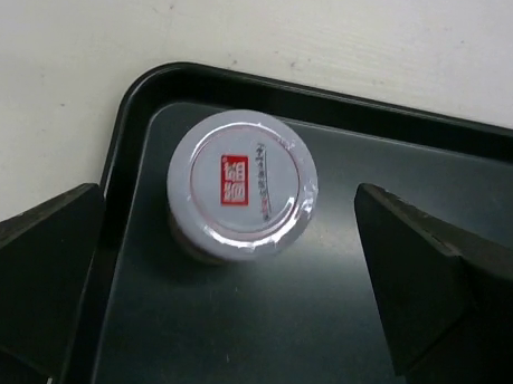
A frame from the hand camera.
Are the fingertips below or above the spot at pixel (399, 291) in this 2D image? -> above
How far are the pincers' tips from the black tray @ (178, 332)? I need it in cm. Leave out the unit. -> 13.2
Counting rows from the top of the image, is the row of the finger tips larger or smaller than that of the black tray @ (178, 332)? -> smaller
